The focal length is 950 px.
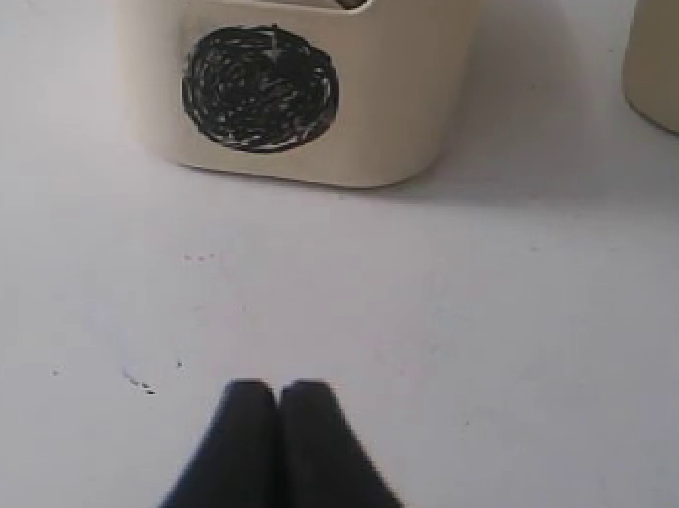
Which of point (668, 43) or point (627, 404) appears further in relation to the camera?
point (668, 43)

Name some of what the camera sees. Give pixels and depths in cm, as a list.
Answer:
- circle bin (423, 125): 42.0 cm

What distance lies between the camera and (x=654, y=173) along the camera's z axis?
47.0cm

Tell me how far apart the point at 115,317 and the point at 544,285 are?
0.564ft

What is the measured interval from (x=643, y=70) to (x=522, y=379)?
0.688 ft

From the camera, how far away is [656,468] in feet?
1.075

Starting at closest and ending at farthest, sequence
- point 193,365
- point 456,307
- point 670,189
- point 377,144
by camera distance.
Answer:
point 193,365, point 456,307, point 377,144, point 670,189

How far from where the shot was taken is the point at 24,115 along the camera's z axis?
0.465m

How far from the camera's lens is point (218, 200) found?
0.422 metres

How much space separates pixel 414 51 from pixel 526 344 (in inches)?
4.85

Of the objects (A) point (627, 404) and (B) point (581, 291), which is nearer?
(A) point (627, 404)

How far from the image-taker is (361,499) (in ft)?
0.293

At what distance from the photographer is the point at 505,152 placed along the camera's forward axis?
475 millimetres

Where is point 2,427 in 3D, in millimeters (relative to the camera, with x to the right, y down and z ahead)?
(-111, 57, 312)

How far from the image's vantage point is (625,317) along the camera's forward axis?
1.267ft

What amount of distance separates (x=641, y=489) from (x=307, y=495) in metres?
0.255

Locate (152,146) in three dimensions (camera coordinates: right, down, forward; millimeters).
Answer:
(-87, -50, 437)

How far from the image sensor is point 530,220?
43.1cm
